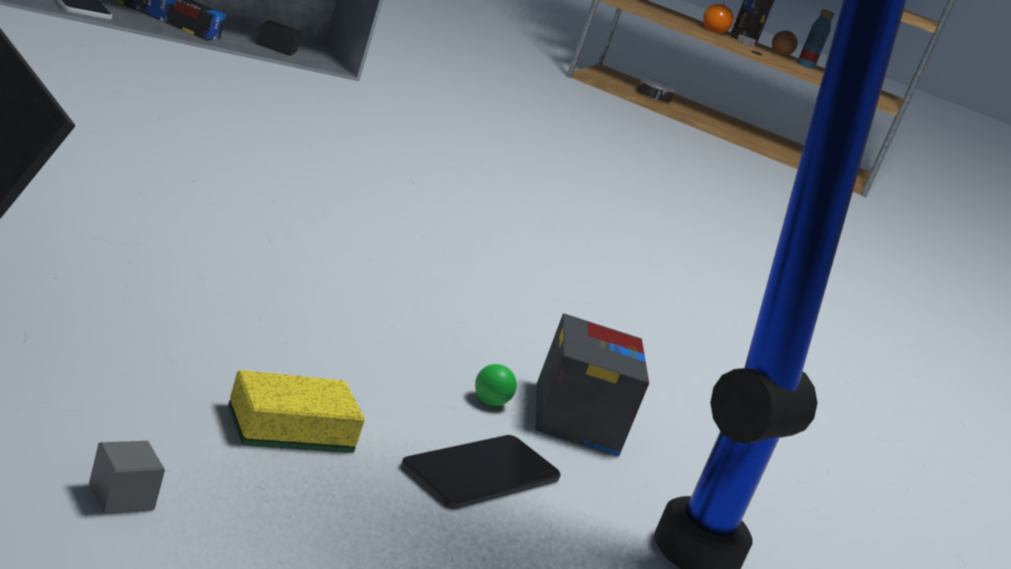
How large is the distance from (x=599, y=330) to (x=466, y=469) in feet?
0.803

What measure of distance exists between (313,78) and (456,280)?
76.6cm

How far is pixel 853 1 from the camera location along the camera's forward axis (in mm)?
911

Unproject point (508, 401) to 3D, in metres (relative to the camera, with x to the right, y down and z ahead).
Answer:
(0.003, 0.110, 1.171)

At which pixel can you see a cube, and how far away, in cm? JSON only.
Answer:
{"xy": [126, 476], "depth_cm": 83.5}

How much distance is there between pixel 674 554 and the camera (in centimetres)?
101.6

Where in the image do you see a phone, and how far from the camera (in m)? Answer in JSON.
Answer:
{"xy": [479, 470], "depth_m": 1.043}

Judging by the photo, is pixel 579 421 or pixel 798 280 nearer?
pixel 798 280

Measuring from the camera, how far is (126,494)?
0.842m

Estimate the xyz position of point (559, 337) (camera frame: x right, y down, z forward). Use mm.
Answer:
(52, 51, 1200)

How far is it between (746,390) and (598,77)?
6.575ft

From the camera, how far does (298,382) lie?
1.024m

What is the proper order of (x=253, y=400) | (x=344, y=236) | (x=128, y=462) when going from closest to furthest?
(x=128, y=462)
(x=253, y=400)
(x=344, y=236)

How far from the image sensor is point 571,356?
3.732ft

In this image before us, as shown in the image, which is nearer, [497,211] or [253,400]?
[253,400]

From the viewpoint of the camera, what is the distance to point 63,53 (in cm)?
175.9

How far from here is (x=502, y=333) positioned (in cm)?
135.0

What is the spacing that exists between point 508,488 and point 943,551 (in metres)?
0.468

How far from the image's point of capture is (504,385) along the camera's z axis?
1159 mm
